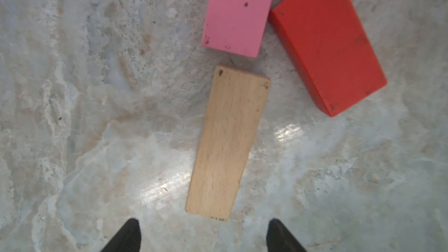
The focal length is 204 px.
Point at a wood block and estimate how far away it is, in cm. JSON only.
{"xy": [227, 142], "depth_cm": 12.0}
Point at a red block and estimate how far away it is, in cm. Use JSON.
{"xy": [327, 38], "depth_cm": 9.9}
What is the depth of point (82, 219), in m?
0.164
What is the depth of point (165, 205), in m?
0.154
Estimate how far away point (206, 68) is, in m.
0.123
